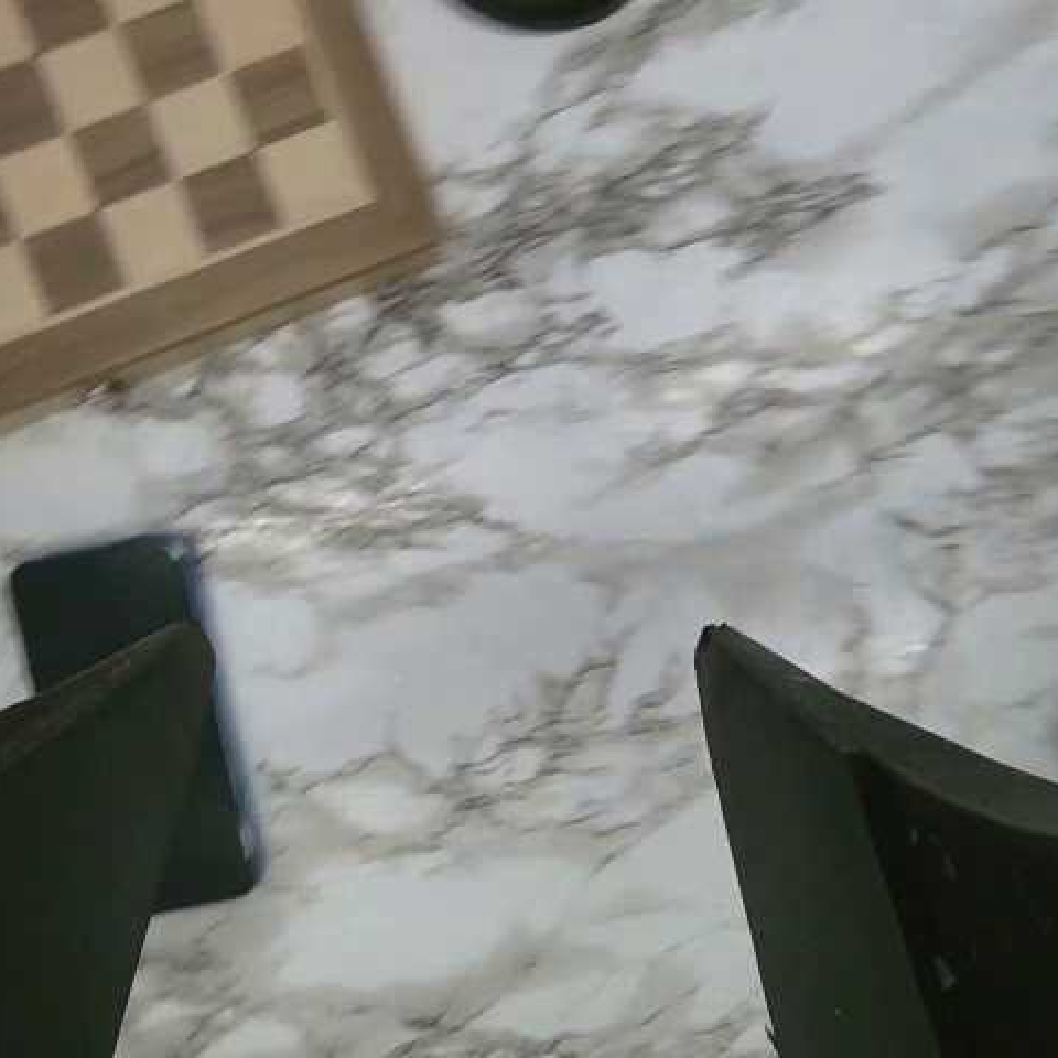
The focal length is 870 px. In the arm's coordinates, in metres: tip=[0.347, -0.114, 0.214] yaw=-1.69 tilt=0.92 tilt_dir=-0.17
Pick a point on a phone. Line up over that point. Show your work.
Phone: at (93, 600)
Spot straight below the gripper: (442, 610)
Offset right in the image: about -0.133 m
Offset up in the image: about 0.004 m
Image right, in the arm's axes = (cos(yaw), sin(yaw)) = (cos(-1.69), sin(-1.69)) = (-0.119, -0.993)
Image up, in the arm's axes = (-sin(yaw), cos(yaw)) = (0.993, -0.119)
Move = offset right * image right + offset up * image up = -0.133 * (-0.119, -0.993) + 0.004 * (0.993, -0.119) = (0.020, 0.132) m
Goal = tip + move = (0.347, -0.114) + (0.020, 0.132) = (0.367, 0.018) m
Distance to move = sqrt(0.020^2 + 0.132^2) = 0.134 m
Lined up before moving (within 0.02 m)? 0.134 >= 0.02, so no
